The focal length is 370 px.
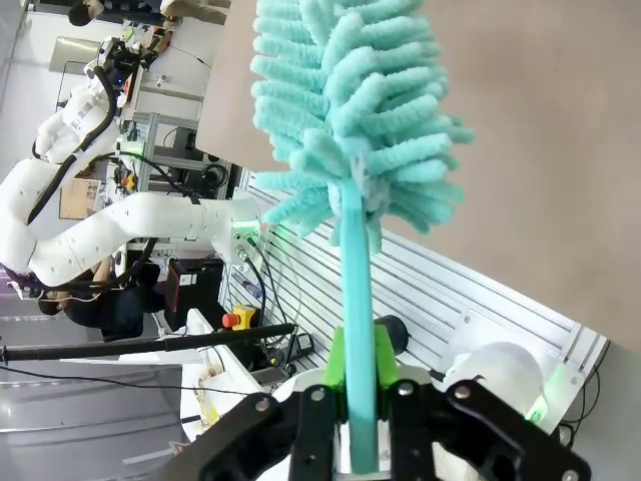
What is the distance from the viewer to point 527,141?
1.159 ft

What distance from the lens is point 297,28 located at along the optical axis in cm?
13.9

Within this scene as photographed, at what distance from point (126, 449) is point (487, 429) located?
129.40 inches

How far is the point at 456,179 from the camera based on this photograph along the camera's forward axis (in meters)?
0.43

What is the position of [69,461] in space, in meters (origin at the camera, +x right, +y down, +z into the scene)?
(-1.918, 1.664, 2.048)

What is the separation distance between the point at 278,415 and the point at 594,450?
161.5cm

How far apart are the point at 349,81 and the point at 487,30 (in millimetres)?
392

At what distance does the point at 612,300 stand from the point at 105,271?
2.56 m

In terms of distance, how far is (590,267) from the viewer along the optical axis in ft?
0.99

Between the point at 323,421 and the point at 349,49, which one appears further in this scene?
the point at 349,49

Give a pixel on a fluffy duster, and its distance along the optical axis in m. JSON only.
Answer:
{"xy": [351, 110], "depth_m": 0.128}

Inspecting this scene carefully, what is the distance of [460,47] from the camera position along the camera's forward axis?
40.6 cm

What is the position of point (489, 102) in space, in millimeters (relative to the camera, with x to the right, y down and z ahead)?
(215, -180, 385)

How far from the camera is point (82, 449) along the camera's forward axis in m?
2.22

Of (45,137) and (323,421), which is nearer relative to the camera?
(323,421)

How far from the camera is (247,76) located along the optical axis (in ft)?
2.64

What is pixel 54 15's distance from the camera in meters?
3.39

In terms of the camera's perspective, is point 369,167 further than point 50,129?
No
